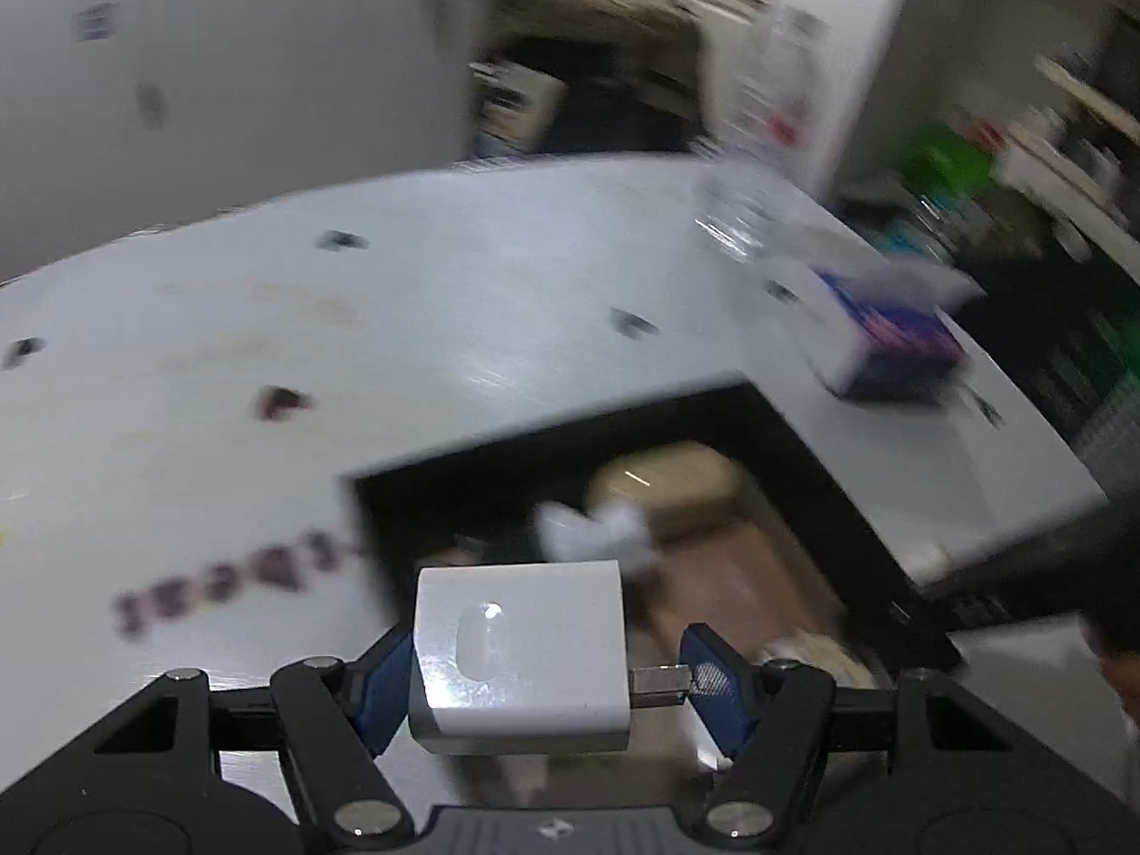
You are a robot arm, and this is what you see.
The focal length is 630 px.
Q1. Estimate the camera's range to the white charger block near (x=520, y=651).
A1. 131 mm

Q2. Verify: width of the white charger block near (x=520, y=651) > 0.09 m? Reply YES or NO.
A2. NO

